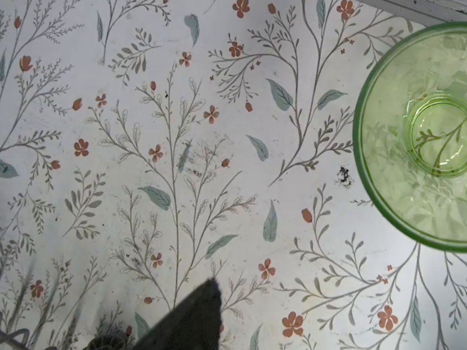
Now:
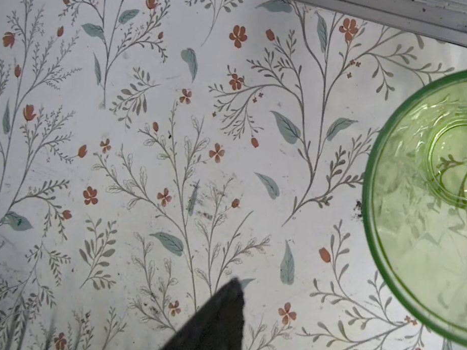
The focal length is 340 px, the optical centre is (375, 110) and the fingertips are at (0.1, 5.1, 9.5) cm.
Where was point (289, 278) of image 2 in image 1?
[271, 236]
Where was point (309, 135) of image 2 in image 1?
[300, 103]
